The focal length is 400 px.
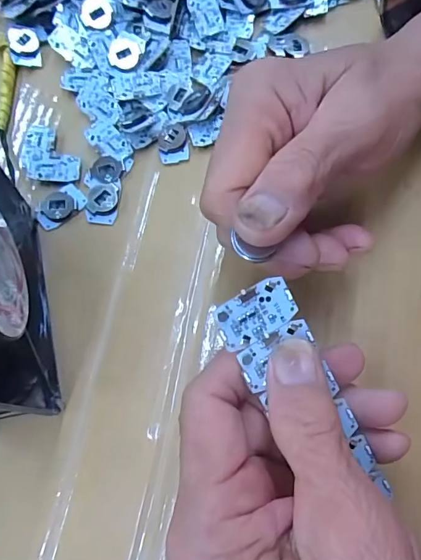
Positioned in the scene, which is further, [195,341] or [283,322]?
[195,341]

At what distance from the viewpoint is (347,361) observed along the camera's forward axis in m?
0.154

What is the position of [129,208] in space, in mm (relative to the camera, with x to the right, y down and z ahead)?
(-47, -42, 251)

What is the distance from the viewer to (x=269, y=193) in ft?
0.487

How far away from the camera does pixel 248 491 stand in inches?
4.64

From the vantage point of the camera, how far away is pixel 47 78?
0.926 feet

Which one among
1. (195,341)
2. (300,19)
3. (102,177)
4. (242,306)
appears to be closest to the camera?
(242,306)

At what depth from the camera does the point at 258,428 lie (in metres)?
0.147

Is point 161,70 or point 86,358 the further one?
point 161,70

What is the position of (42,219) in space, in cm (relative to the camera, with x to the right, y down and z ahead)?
(-9.7, -3.4, 24.8)

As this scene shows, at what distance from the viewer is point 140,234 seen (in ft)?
0.805

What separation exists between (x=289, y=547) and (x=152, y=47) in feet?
0.946

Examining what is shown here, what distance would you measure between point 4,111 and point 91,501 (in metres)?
0.236

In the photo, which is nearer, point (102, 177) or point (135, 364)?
point (135, 364)

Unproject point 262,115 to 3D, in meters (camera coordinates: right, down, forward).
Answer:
(0.020, -0.061, 0.155)

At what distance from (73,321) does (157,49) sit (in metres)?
0.182

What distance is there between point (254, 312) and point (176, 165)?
0.467 ft

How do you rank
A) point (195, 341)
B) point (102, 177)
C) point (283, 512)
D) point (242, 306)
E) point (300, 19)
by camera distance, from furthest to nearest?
point (300, 19) → point (102, 177) → point (195, 341) → point (242, 306) → point (283, 512)

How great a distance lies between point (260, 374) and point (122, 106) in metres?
0.198

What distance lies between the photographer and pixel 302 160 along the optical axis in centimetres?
14.3

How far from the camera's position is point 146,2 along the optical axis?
27.8 centimetres

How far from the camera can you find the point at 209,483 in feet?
0.383

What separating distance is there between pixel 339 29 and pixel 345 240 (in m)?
0.189
